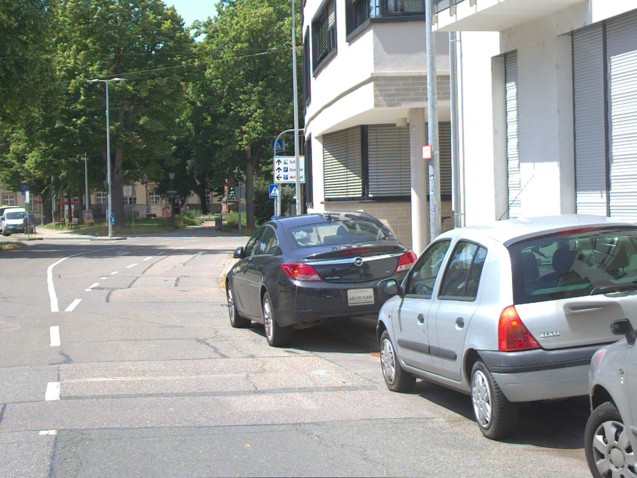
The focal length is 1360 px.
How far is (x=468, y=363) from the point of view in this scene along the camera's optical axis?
960cm

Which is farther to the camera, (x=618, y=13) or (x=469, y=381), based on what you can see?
(x=618, y=13)

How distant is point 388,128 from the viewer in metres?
32.0

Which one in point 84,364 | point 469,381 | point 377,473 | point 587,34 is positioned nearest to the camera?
point 377,473

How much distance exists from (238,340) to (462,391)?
23.8 feet

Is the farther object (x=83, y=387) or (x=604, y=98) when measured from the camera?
(x=604, y=98)

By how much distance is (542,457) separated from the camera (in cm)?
884

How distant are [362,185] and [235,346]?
689 inches

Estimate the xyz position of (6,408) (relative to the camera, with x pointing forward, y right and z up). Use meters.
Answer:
(11.16, -2.56, -1.38)

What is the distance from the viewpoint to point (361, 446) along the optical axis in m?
9.31

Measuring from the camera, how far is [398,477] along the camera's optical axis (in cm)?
816

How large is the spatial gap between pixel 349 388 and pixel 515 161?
7475 mm

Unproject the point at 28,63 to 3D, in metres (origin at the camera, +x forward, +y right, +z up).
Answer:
(51.46, -10.97, 6.58)

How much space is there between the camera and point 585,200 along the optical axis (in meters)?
16.4

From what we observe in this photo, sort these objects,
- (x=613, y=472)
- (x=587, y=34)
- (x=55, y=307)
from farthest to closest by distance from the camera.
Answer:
(x=55, y=307), (x=587, y=34), (x=613, y=472)

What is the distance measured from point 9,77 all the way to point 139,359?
39.8 meters

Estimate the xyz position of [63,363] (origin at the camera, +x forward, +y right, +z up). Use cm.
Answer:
(1444, -270, -131)

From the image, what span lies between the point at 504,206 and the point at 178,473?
1111 cm

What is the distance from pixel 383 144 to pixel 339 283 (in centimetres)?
1720

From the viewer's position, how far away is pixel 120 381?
12790 millimetres

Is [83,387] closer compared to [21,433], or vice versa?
[21,433]

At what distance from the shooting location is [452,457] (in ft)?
28.9

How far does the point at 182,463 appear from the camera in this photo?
874cm
